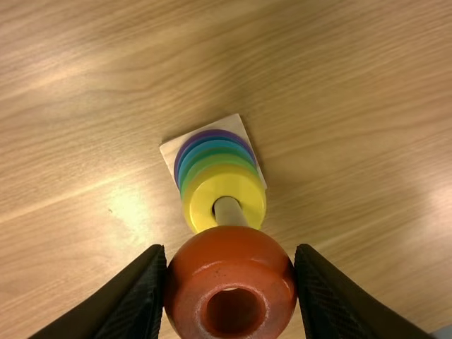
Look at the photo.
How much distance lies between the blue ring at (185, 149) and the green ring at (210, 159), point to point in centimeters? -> 6.0 cm
